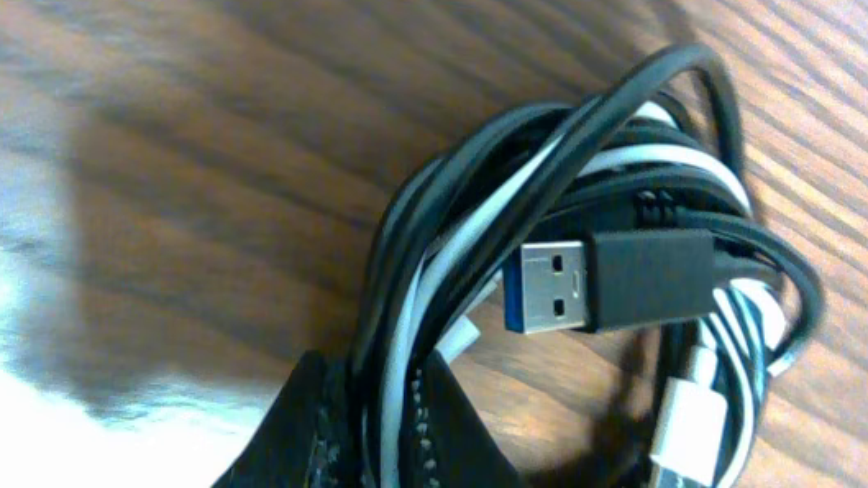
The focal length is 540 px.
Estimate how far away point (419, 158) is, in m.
0.09
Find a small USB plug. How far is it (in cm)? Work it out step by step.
Location: (547, 308)
Edges: (543, 244), (547, 331)
Apparent size = sqrt((547 - 543)^2 + (331 - 244)^2) = 87 px
Physical size: about 1.4 cm
Depth = focal length * physical size / apparent size = 540 * 1.4 / 87 = 8.7 cm
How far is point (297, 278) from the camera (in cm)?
9.2
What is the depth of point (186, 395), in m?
0.09
